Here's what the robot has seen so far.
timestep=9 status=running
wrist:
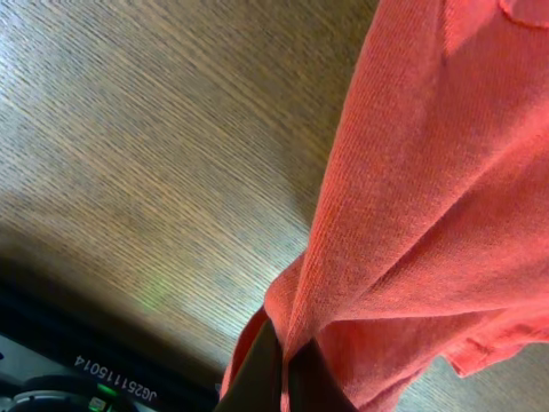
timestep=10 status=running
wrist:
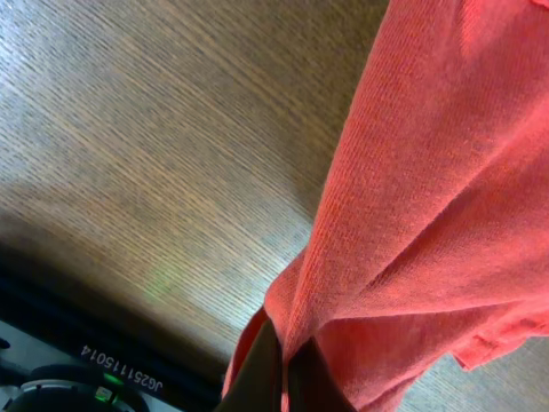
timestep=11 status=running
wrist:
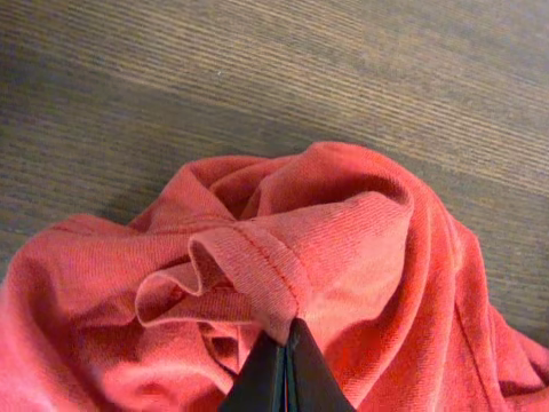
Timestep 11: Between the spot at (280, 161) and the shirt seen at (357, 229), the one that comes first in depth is the shirt seen at (357, 229).
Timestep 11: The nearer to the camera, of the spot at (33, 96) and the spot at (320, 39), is the spot at (33, 96).
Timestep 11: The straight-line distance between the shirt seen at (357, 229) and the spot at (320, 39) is 4.2 inches.
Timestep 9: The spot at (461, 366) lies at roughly 7.5 inches from the camera.
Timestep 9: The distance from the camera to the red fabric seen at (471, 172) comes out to 5.3 inches.
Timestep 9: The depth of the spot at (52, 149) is 6.1 inches.
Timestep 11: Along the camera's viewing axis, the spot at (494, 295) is 6.7 inches out.
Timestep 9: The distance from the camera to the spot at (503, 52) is 5.0 inches.
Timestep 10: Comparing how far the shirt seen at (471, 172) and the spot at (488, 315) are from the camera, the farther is the spot at (488, 315).
